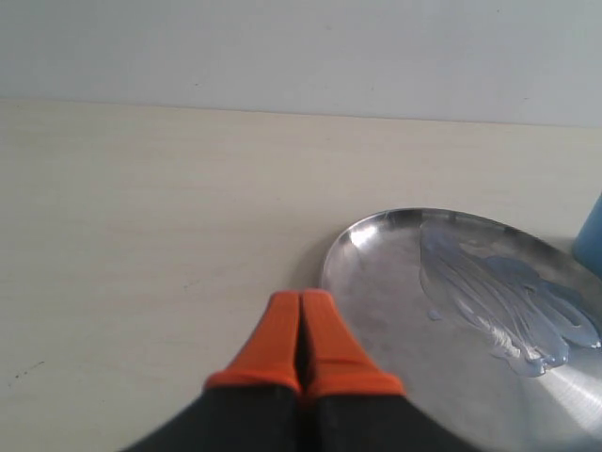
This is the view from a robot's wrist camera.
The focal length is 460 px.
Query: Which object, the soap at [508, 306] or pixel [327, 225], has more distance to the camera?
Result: pixel [327, 225]
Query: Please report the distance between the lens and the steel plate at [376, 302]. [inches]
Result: 14.7 inches
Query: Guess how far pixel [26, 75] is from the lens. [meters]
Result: 0.602 meters
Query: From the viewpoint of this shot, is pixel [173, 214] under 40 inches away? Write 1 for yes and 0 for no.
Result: 1
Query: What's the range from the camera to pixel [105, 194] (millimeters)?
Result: 457 millimeters
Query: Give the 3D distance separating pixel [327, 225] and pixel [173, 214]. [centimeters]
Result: 14.9 centimeters
